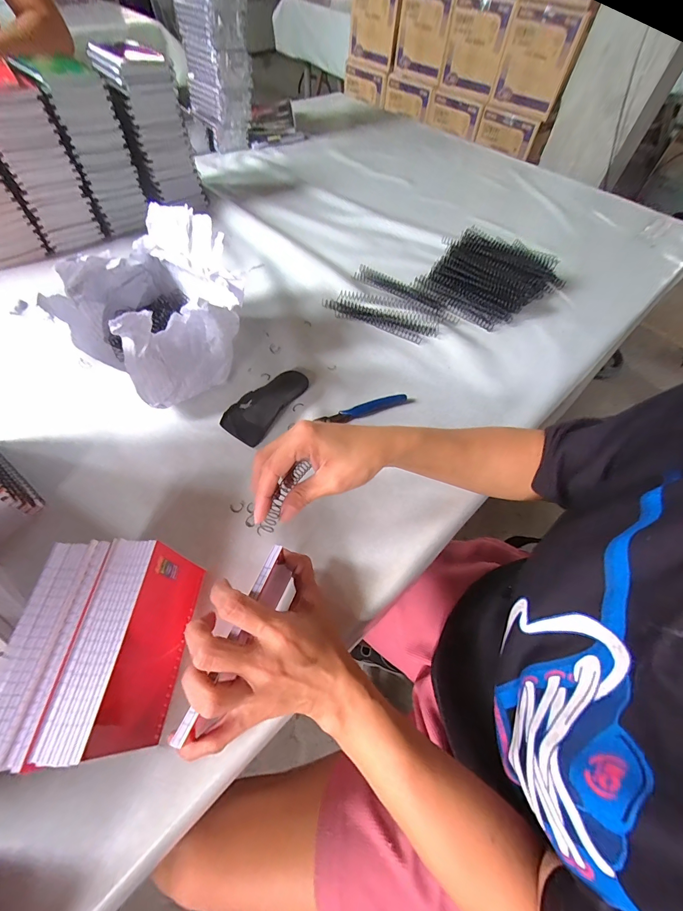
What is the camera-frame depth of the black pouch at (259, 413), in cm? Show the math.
Edge pixels: (297, 370), (237, 439)
Actual size parallel to the image plane ≈ 11.6 cm
Size in the image = sqrt((297 - 237)^2 + (439 - 370)^2) = 91 px
Focal length ≈ 350 px
Depth = focal length * actual size / size in the image = 350 * 11.6 / 91 = 44.6 cm
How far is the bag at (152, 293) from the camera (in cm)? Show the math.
Edge pixels: (70, 336), (223, 237)
Actual size parallel to the image plane ≈ 22.7 cm
Size in the image = sqrt((223 - 70)^2 + (336 - 237)^2) = 182 px
Depth = focal length * actual size / size in the image = 350 * 22.7 / 182 = 43.7 cm
